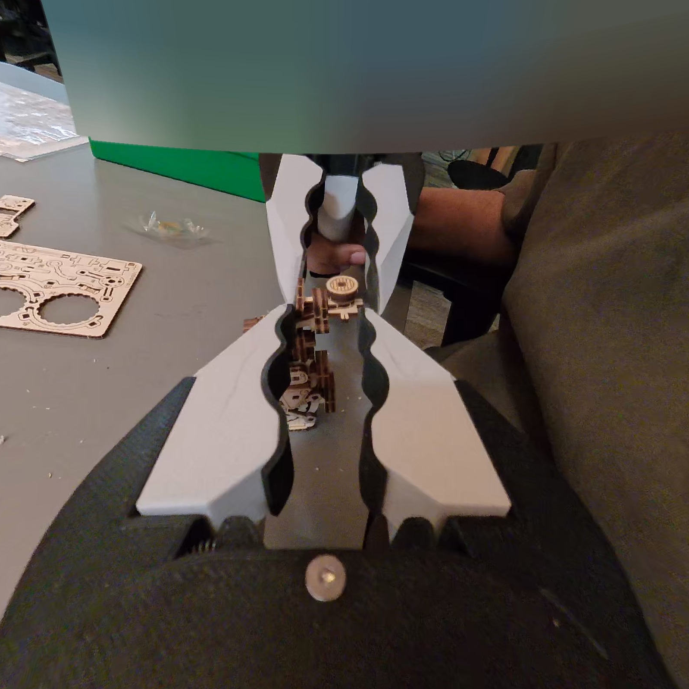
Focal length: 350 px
i need the depth for the wooden model seen at (312, 357)
(in centimetres) Reply in plain English.
Looks like 16.6 cm.
how far is the plain grey desk seen at (53, 398) from the green bin seen at (178, 169) in real life
(in centimetres) Reply in plain English.
That's roughly 33.3 cm.
how far away is the punched-out wooden sheet seen at (21, 286) from the camera in this shot
(in centimetres) Reply in plain English.
The depth is 22.7 cm.
what depth is the office chair seen at (474, 171) at
(in centimetres) Reply in plain English.
I'd say 204.5 cm.
If you measured straight from the point at (166, 180) to the wooden model seen at (312, 357) with a ruler, what would you get in centimetres? Reply in plain English.
Looks like 37.9 cm.
How far is it from the point at (543, 462) over to the punched-out wooden sheet seen at (21, 286) in centimetres? Reply in plain English.
Around 30.9 cm, point to point.
Which lies at the greater depth: the plain grey desk seen at (53, 398) or the green bin seen at (178, 169)? Reply in plain English.
the green bin
